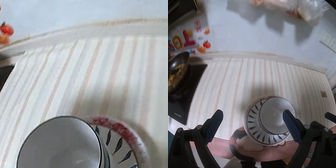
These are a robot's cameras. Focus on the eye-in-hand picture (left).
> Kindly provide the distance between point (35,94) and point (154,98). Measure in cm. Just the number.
29.1
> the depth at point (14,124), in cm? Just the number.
42.2
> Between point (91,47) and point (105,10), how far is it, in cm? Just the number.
10.8
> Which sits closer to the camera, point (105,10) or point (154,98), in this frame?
point (154,98)
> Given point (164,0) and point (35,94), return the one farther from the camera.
point (35,94)
